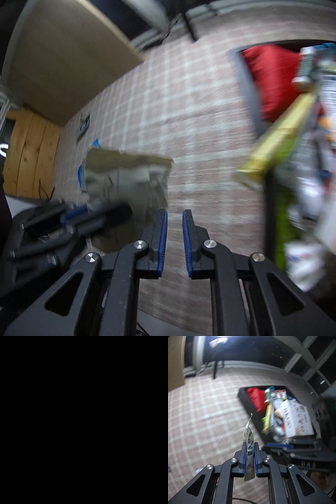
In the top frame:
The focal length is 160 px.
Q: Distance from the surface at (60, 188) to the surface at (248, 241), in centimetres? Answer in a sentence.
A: As the crow flies, the surface at (248, 241) to the surface at (60, 188) is 59.5cm.
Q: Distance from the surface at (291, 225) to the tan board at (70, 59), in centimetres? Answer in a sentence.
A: As the crow flies, the tan board at (70, 59) to the surface at (291, 225) is 59.4cm.
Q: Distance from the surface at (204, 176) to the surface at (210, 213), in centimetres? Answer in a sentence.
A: As the crow flies, the surface at (210, 213) to the surface at (204, 176) is 4.7cm.
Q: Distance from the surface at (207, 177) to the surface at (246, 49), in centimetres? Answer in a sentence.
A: As the crow flies, the surface at (246, 49) to the surface at (207, 177) is 18.2cm.
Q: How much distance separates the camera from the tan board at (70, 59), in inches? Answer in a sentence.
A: Looking through the camera, the tan board at (70, 59) is about 12.6in away.
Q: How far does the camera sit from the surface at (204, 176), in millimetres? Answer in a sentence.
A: The range from the camera to the surface at (204, 176) is 197mm.
